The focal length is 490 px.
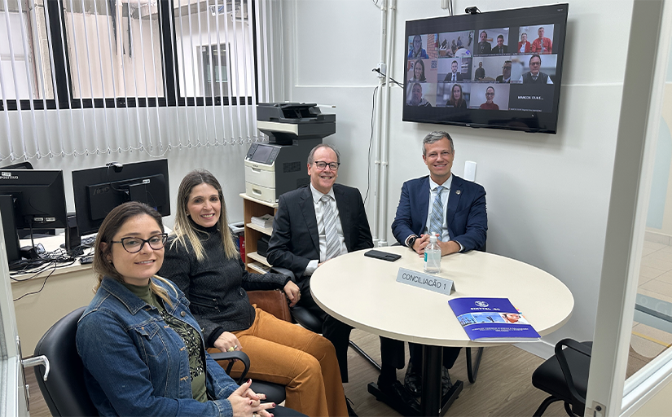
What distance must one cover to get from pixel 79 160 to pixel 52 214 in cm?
142

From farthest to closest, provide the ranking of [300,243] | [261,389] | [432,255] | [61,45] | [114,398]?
[61,45] > [300,243] > [432,255] > [261,389] > [114,398]

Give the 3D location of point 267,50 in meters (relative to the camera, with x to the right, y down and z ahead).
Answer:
(-0.65, -1.49, 4.62)

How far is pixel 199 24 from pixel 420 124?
215cm

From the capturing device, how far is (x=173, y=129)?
4.25m

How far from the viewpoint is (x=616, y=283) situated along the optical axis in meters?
0.92

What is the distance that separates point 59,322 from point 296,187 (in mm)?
2656

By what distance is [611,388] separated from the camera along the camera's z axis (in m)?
0.96

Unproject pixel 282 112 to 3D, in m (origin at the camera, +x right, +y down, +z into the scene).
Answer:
(-0.43, -0.76, 3.89)

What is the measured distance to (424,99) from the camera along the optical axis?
11.2ft

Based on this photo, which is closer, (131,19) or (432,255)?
(432,255)

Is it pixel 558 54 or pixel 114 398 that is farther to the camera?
pixel 558 54

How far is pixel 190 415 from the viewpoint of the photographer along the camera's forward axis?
4.77 feet

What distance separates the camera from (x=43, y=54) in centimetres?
353

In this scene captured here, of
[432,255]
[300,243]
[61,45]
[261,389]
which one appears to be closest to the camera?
[261,389]

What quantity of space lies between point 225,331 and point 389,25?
2626 millimetres

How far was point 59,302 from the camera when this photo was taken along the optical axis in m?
2.58

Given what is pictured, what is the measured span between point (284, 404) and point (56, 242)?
1832mm

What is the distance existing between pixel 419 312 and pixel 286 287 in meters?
0.76

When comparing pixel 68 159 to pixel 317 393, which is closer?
pixel 317 393

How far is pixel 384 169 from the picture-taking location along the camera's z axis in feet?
12.8

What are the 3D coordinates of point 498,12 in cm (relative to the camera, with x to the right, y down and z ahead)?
(96, -116, 289)

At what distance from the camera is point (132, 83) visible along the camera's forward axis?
3990 millimetres
